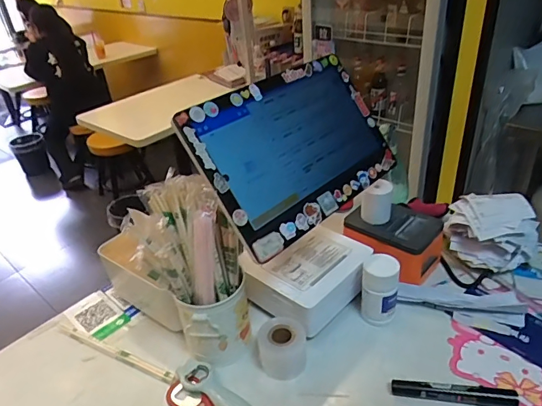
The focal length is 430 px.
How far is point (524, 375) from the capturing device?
53.1 cm

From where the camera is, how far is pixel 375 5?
1.96m

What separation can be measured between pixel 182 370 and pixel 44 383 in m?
0.19

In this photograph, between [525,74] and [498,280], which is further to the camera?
[525,74]

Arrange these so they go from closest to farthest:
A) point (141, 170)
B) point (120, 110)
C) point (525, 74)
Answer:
point (525, 74)
point (120, 110)
point (141, 170)

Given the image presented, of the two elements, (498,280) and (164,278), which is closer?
(164,278)

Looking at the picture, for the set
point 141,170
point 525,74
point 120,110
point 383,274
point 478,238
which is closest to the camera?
point 383,274

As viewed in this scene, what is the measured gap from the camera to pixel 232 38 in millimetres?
2120

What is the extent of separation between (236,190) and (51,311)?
2.07 m

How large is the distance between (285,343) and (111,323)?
28.2 cm

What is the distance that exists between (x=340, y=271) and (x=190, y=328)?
0.22 m

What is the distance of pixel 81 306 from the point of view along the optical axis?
2.244 ft

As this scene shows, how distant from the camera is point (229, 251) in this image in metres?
0.54

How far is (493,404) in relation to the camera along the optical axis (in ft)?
1.62

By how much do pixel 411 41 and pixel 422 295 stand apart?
48.89 inches

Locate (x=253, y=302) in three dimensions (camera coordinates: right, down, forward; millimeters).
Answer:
(-27, 151, 651)

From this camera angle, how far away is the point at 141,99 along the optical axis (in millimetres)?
2332

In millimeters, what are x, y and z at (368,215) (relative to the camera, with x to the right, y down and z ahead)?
(157, 21, 691)

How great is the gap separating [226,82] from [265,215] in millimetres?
2049

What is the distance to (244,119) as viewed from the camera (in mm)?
503

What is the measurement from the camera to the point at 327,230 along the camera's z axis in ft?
2.27

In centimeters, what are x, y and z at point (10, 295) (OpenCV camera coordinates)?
(-131.4, 46.8, 218.8)

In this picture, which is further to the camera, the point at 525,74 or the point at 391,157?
the point at 525,74
